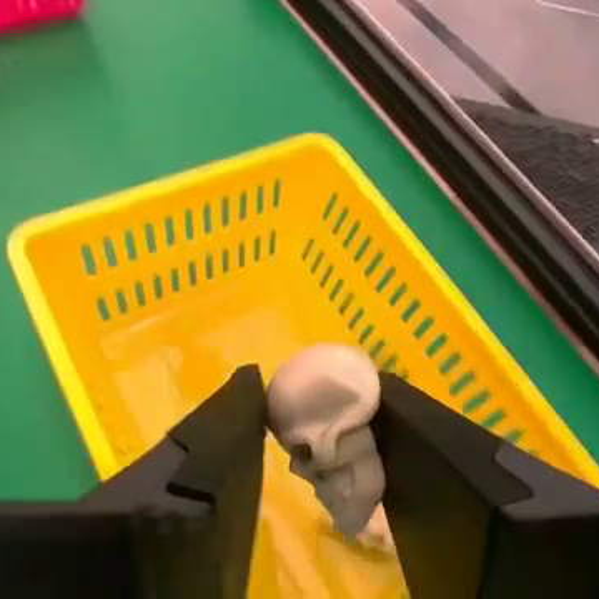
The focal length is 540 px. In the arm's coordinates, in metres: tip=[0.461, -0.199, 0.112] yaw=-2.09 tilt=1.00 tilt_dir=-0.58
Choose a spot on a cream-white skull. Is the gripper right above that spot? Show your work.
Cream-white skull: at (323, 391)
Going straight down, the gripper lands at: (321, 393)
Gap right in the picture ≈ -0.002 m
Gap up in the picture ≈ -0.008 m
Picture right, in the arm's axes = (cos(yaw), sin(yaw)) = (cos(-2.09), sin(-2.09)) = (-0.496, -0.868)
Picture up, in the arm's axes = (-sin(yaw), cos(yaw)) = (0.868, -0.496)
Move = gap right × picture right + gap up × picture up = -0.002 × (-0.496, -0.868) + (-0.008) × (0.868, -0.496) = (-0.006, 0.006) m
Target = tip + move = (0.461, -0.199) + (-0.006, 0.006) = (0.455, -0.193) m
Distance to move = √((-0.006)² + 0.006²) = 0.008 m
Lined up (within 0.02 m)? 0.008 < 0.02, so yes
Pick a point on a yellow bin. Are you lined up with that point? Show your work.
Yellow bin: at (253, 258)
Going straight down, the gripper lands at: (321, 393)
Gap right in the picture ≈ -0.011 m
Gap up in the picture ≈ 0.094 m
Picture right, in the arm's axes = (cos(yaw), sin(yaw)) = (cos(-2.09), sin(-2.09)) = (-0.496, -0.868)
Picture up, in the arm's axes = (-sin(yaw), cos(yaw)) = (0.868, -0.496)
Move = gap right × picture right + gap up × picture up = -0.011 × (-0.496, -0.868) + 0.094 × (0.868, -0.496) = (0.087, -0.037) m
Target = tip + move = (0.461, -0.199) + (0.087, -0.037) = (0.548, -0.236) m
Distance to move = √(0.087² + (-0.037)²) = 0.095 m
Lined up (within 0.02 m)? 0.095 ≥ 0.02, so no
